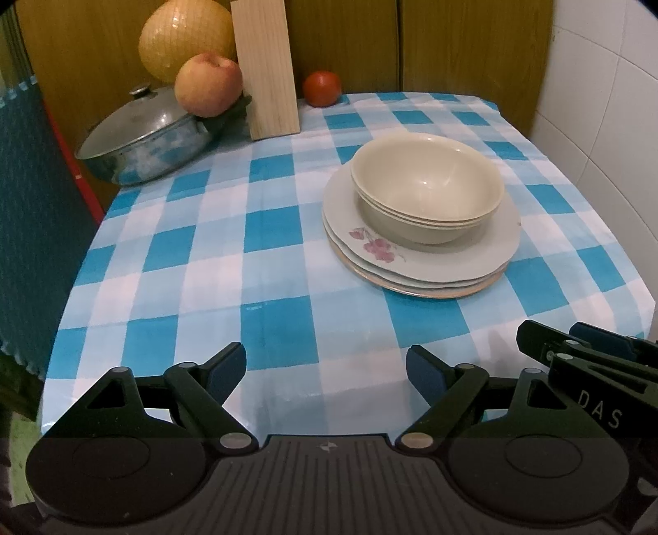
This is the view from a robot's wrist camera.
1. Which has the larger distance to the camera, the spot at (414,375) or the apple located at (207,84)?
the apple located at (207,84)
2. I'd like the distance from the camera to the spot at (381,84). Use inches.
19.5 inches
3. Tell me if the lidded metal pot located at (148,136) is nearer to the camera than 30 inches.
yes
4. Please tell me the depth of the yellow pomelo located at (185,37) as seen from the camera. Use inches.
10.7 inches
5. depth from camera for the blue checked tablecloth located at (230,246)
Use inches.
10.7 inches
